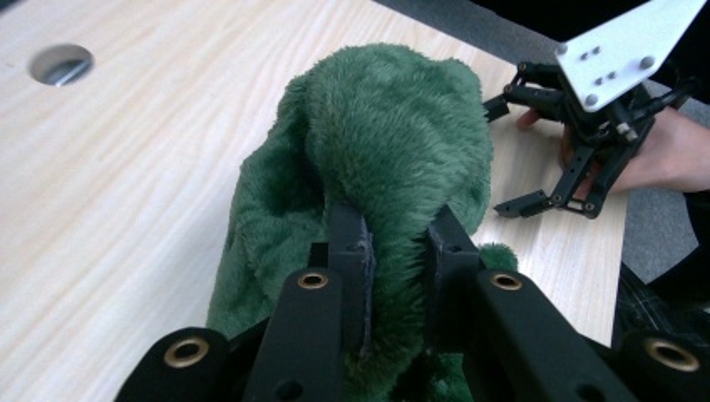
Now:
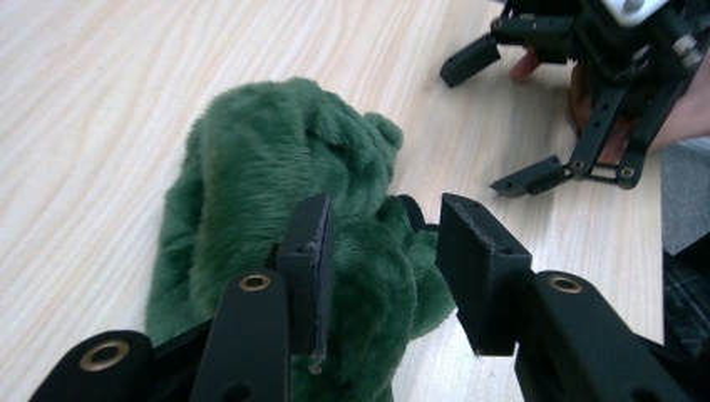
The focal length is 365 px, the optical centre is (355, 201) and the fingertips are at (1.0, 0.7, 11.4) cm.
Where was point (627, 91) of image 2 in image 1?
[595, 149]
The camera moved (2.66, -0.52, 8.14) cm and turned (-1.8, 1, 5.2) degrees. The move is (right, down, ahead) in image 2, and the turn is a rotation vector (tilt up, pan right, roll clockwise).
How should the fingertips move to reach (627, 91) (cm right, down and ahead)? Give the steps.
Same point in image 1: (595, 149)
Lens distortion: small
Without the rotation = (595, 149) rotated by (1.8, -1, -5.2) degrees = (581, 117)
Shift in x = 581 − 627 = -46 px
Pixels from centre = 581 − 355 = 226 px
Depth = (focal length × move right − pixels from centre × move ahead) ÷ shift = (365 × 2.66 − 226 × 8.14) ÷ (-46) = (970.9 − 1839.64) ÷ (-46) = -868.74 ÷ (-46) = 18.9 cm
Right of the camera ≈ 14.3 cm
Down from the camera ≈ -5.8 cm
From the fingertips = (right, down, depth) − fingertips = (14.3, -5.8, 18.9) − (1.0, 0.7, 11.4) = (13.3, -6.5, 7.5) cm
Between the fingers? no
